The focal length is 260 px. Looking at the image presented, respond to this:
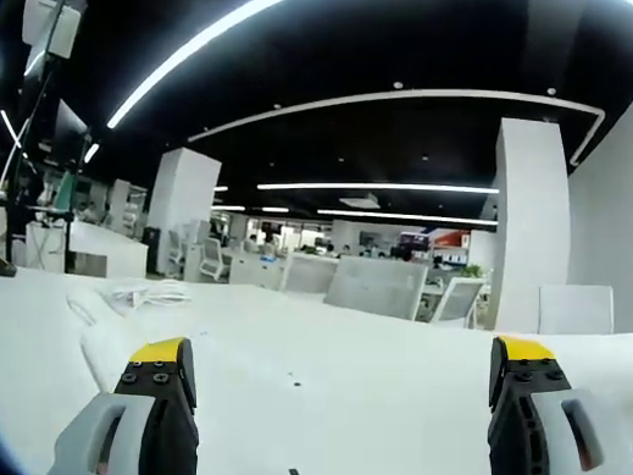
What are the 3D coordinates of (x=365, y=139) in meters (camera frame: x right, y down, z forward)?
(0.682, -1.405, 3.480)

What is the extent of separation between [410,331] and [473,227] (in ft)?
14.61

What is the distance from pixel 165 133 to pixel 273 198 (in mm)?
2512

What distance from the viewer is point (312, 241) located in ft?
15.10

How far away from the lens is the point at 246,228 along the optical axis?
485.2 centimetres

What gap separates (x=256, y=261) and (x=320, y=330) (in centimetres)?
241.3

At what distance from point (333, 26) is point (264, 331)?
7.668ft

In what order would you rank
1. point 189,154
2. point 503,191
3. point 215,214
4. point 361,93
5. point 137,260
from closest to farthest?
1. point 137,260
2. point 503,191
3. point 361,93
4. point 189,154
5. point 215,214

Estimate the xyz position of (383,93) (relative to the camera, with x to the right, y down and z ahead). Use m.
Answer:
(0.678, -1.524, 2.357)

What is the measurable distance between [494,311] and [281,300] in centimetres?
218.8

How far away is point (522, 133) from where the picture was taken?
191.0cm

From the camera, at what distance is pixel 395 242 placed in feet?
14.83

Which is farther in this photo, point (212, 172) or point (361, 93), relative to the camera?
point (212, 172)

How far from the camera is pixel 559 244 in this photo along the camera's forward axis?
64.42 inches

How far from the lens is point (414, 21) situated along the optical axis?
1.41 meters

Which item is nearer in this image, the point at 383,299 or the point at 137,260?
the point at 383,299

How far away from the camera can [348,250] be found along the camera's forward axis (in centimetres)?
468.6

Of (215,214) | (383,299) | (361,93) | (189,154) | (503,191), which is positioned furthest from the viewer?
(215,214)

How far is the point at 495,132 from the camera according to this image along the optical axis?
2406mm

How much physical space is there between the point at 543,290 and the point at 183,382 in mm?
1152

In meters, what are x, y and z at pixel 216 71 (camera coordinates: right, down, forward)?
(-1.233, -1.926, 2.424)

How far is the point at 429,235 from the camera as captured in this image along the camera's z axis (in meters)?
4.45

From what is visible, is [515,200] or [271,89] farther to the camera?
[271,89]
